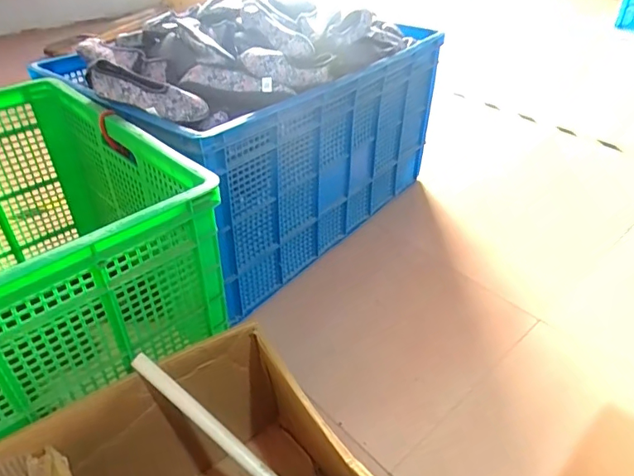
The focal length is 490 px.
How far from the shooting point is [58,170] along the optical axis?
4.080ft

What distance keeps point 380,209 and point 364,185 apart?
15.2 centimetres

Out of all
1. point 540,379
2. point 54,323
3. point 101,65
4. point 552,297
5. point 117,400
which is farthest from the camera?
point 552,297

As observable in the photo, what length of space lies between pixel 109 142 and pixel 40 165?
0.33 meters

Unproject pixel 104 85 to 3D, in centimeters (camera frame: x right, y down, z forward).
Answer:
(-44.1, -31.7, 103.3)

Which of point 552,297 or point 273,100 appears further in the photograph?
point 552,297

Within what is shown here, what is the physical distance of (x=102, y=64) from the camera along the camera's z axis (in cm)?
101.5

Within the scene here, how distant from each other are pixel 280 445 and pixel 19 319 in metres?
0.61

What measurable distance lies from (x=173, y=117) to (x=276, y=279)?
50.5 centimetres

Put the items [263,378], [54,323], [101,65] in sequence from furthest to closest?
[101,65] > [263,378] > [54,323]

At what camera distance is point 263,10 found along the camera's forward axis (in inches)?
48.13

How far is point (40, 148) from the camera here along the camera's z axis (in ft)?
3.95

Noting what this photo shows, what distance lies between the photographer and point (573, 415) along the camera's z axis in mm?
1100

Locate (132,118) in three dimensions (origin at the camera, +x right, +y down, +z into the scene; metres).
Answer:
(-0.380, -0.245, 1.021)

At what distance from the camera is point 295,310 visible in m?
1.30

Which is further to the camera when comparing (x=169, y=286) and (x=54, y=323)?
(x=169, y=286)

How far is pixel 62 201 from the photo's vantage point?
1300 millimetres

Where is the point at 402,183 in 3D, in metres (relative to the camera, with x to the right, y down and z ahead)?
(0.294, -0.187, 1.681)

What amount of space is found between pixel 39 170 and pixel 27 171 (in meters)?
0.03

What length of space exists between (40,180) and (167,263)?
66.6 centimetres

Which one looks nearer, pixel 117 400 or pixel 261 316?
pixel 117 400

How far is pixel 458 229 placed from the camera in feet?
5.17

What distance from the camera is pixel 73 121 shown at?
111.4 cm
